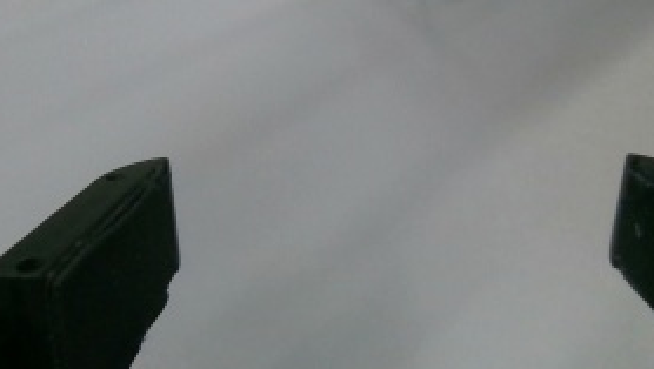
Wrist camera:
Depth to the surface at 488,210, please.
Approx. 197mm.

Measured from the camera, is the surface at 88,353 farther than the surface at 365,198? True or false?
False.

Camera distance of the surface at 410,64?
Approx. 243mm.

